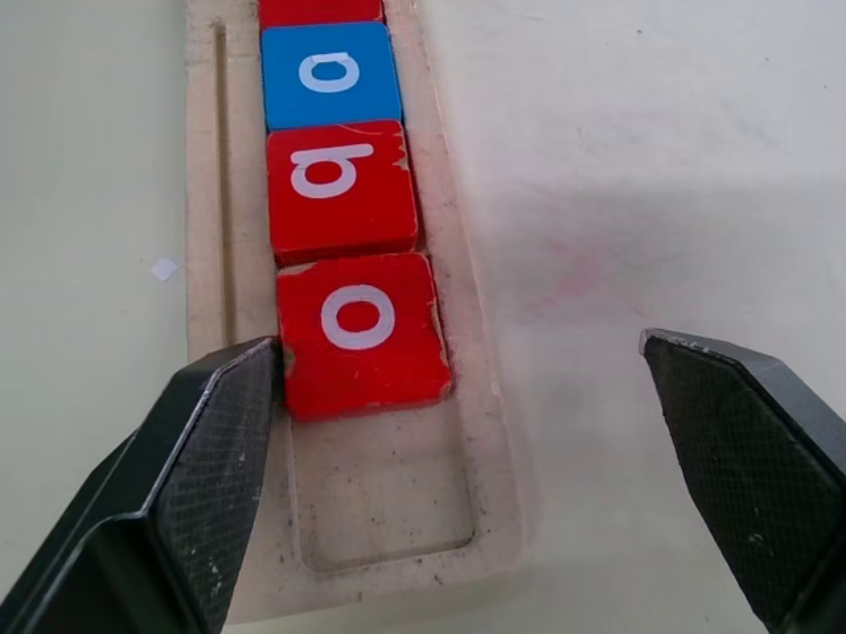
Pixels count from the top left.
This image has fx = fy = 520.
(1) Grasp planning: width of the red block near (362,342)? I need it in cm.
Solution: 3 cm
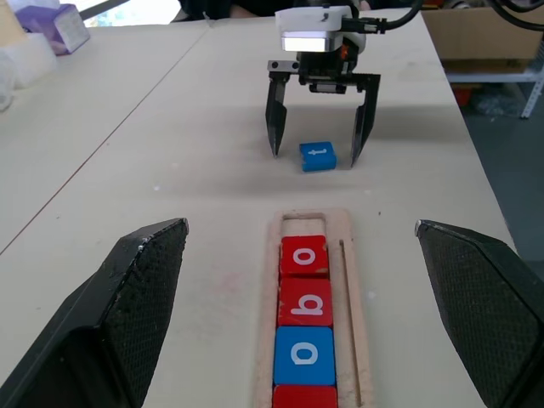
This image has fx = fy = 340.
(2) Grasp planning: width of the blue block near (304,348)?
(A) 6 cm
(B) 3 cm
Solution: B
